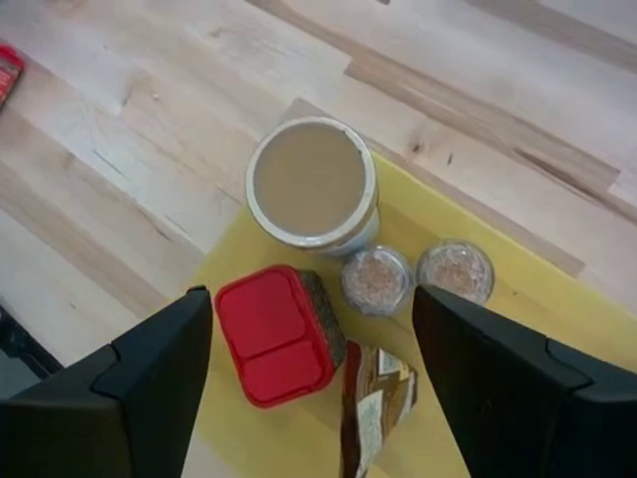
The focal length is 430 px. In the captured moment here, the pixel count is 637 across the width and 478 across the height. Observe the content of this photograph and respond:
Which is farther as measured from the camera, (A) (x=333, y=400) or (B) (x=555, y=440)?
(A) (x=333, y=400)

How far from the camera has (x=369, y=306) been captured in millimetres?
234

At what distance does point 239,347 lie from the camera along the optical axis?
217 mm

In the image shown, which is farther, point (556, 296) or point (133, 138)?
point (133, 138)

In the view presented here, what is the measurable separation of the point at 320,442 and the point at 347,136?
0.670ft

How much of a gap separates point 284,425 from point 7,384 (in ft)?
0.766

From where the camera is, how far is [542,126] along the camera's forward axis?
28.5 centimetres

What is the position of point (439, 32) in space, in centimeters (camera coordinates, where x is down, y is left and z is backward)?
(-14.1, -8.2, -30.1)

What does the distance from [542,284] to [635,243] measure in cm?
5.6

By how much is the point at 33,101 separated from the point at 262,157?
28.6 centimetres

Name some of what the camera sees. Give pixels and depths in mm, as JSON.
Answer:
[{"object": "round can", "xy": [311, 179], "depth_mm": 192}, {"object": "red box", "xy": [274, 331], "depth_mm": 215}]

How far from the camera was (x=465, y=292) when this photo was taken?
0.226 m

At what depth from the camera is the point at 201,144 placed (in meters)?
0.323

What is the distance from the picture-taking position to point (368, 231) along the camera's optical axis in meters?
0.226

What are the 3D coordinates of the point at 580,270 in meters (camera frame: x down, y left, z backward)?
(0.019, -0.157, -0.273)

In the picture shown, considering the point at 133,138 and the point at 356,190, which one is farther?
the point at 133,138

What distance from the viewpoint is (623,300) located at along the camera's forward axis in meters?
0.268

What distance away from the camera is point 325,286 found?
0.294m
